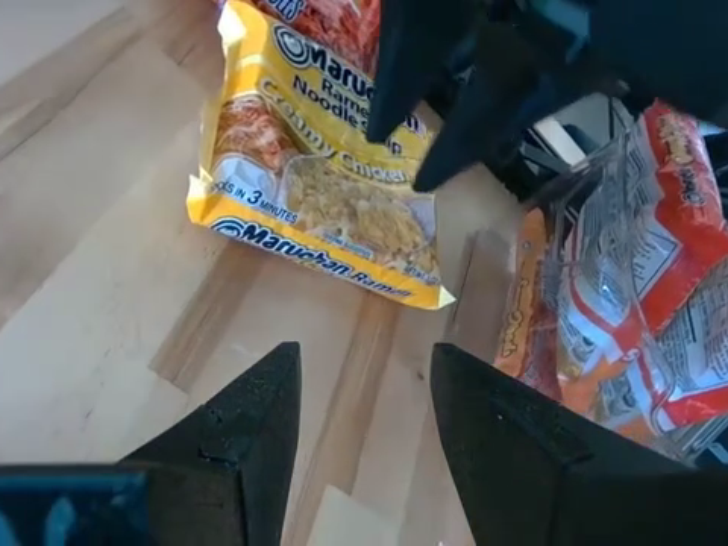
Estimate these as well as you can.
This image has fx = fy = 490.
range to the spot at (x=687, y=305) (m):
0.25
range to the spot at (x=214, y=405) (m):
0.07
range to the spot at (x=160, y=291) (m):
0.18
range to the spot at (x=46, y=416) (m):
0.14
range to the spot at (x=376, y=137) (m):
0.23
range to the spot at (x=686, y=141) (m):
0.24
